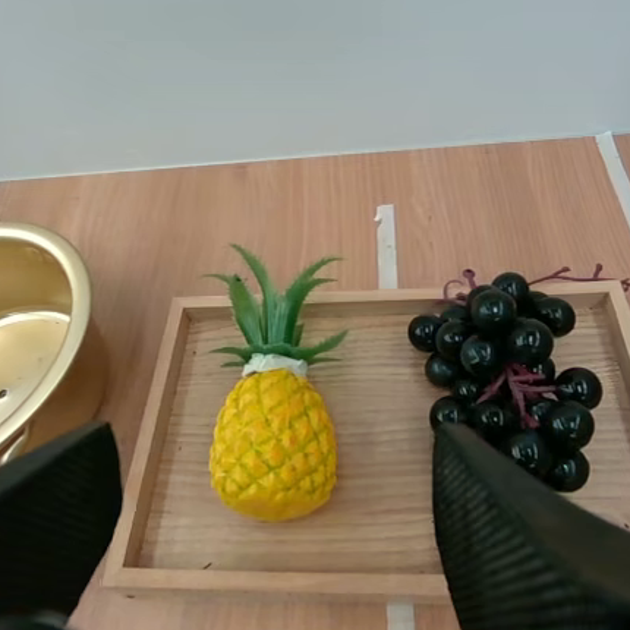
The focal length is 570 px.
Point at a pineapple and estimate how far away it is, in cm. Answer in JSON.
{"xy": [271, 457], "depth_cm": 23.6}
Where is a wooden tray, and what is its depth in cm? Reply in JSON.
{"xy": [367, 545], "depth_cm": 26.6}
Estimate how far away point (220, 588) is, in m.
0.25
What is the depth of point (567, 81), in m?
0.39
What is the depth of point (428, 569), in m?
0.26
